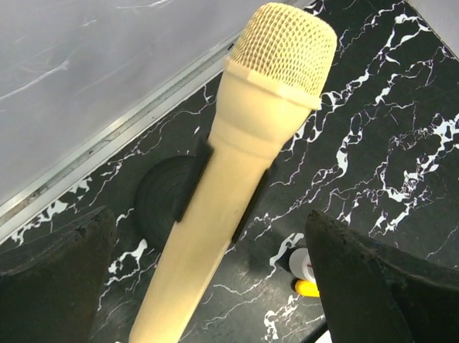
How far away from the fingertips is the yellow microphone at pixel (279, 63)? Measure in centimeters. 7.0 cm
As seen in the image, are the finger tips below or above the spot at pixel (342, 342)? above
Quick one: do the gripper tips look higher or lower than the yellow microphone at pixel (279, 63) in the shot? lower
